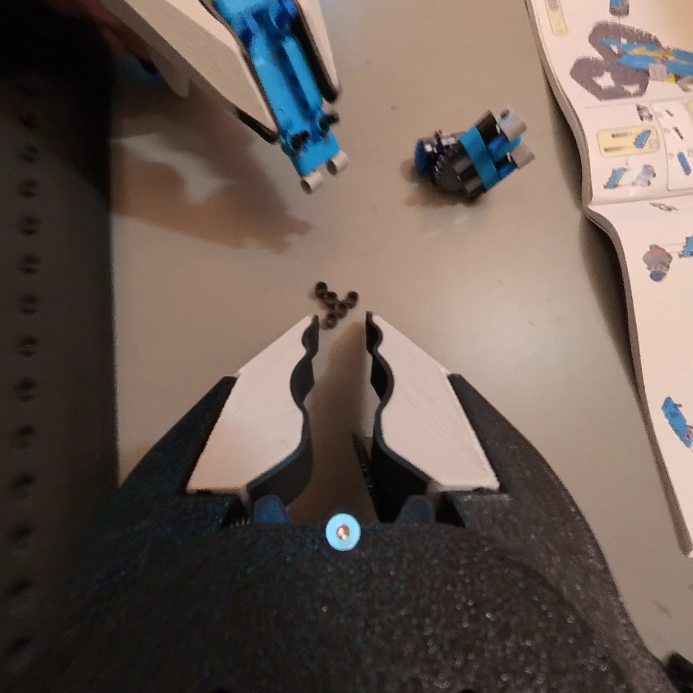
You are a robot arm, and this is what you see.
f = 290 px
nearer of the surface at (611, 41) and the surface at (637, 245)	the surface at (637, 245)
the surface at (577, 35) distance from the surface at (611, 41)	2 centimeters
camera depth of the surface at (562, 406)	15 centimeters
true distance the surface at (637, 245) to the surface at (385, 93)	17 centimeters
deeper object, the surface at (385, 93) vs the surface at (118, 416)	the surface at (385, 93)
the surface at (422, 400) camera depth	8 centimeters
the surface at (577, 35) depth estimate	19 centimeters
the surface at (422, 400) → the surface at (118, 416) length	16 centimeters
